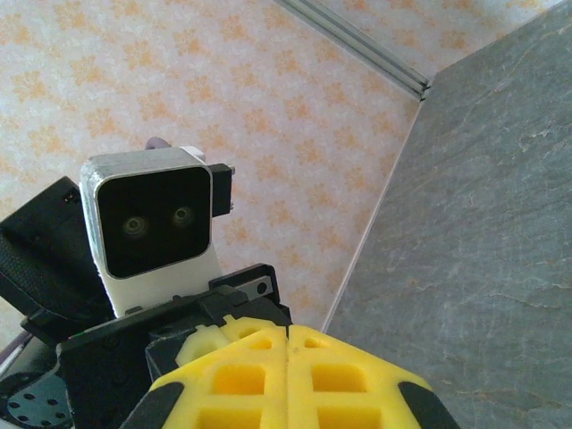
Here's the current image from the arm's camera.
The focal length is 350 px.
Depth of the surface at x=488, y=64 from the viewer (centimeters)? It's roughly 56.7 cm from the lens.
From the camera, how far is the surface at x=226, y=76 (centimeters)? The surface at x=226, y=76 sits about 69.5 cm away.
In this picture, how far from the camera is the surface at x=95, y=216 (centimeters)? Roughly 11.8 cm from the viewpoint.
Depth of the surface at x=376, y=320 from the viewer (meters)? Somewhere near 0.531 m.
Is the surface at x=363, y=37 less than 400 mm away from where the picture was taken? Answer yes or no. No.
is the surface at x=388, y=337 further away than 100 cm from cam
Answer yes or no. No.
